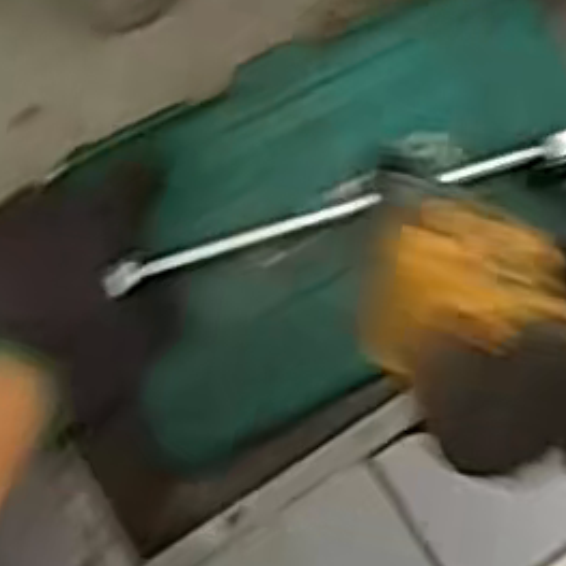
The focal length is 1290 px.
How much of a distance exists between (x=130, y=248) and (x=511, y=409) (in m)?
0.27

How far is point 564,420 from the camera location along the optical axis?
405 mm

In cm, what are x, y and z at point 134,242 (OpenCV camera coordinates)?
(-7.1, -2.0, 61.7)

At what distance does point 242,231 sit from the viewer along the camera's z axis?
64.3cm

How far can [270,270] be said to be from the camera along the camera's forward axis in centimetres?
64.8

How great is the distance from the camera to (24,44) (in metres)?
0.72

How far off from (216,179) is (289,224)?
0.04 metres

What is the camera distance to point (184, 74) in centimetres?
72.7

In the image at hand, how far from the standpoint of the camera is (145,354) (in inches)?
24.62

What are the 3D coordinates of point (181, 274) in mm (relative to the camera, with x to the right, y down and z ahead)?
(-49, -4, 630)

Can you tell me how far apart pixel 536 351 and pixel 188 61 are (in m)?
0.39

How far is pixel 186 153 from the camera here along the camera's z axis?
0.65 metres

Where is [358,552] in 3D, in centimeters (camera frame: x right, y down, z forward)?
(7.8, 27.7, 135.1)

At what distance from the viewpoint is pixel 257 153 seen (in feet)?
2.18

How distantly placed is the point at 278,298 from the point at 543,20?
0.21 metres

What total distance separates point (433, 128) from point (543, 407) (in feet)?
0.99

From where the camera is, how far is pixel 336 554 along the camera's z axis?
53.07 inches
